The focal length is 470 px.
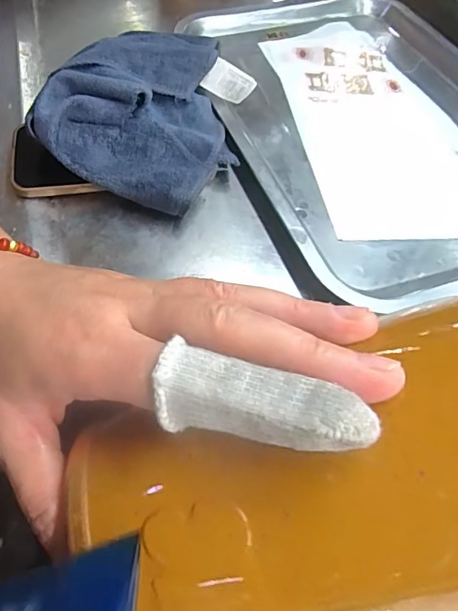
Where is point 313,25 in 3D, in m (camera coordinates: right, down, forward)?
(0.093, -0.310, 0.490)

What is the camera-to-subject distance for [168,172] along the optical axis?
32.2 cm

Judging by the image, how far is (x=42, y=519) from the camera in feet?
0.560

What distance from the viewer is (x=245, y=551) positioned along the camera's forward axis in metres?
0.152

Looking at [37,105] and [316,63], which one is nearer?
[37,105]

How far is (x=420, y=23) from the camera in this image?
49.0 cm

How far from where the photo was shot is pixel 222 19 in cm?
45.4

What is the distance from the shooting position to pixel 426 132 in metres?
0.430

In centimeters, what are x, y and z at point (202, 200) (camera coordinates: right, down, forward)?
(-2.1, -8.4, 35.9)

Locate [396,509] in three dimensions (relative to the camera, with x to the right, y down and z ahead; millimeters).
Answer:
(41, 50, 150)

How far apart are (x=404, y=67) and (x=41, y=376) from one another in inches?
18.80

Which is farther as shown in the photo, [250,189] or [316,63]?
[316,63]

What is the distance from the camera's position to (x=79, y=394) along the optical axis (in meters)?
0.161

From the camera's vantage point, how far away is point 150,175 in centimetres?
31.5

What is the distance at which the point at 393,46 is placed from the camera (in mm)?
485

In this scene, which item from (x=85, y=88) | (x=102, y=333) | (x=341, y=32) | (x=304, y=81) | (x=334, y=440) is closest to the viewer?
(x=334, y=440)

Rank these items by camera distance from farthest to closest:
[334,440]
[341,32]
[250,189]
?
[341,32]
[250,189]
[334,440]

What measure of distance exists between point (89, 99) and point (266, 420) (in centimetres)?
25.8

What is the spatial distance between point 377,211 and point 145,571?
326mm

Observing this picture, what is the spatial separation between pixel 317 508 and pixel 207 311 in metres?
0.060

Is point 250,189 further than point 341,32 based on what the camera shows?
No

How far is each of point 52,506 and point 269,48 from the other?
0.458 meters

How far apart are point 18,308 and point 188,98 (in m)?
0.251
